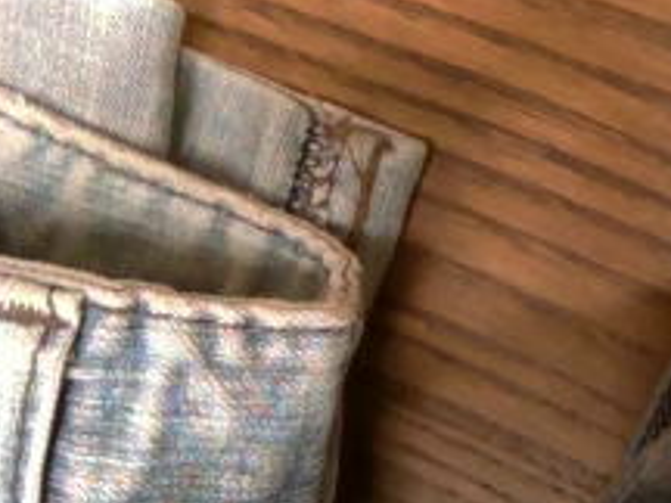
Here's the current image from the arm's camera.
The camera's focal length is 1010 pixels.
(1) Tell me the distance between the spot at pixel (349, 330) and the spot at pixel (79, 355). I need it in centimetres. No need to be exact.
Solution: 3 cm
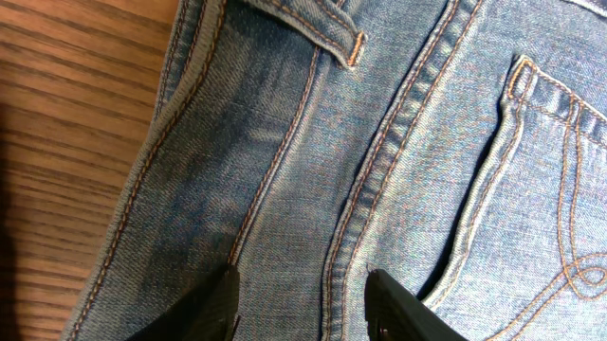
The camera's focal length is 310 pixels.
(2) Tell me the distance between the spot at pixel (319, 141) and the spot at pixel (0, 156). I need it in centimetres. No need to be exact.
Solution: 12 cm
